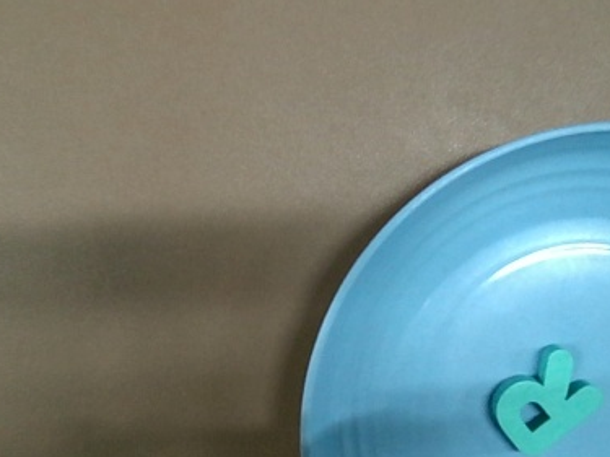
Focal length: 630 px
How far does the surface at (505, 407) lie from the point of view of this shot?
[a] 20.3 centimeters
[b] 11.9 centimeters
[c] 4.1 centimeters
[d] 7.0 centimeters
[a]
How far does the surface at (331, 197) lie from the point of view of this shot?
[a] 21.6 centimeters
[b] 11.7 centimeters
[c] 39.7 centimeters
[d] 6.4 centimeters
[a]
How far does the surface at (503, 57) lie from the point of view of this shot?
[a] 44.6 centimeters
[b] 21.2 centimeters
[b]
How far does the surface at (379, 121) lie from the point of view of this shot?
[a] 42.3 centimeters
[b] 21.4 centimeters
[b]
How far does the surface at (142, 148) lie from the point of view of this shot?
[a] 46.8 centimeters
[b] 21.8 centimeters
[b]
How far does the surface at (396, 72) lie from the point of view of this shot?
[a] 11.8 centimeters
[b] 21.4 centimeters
[b]
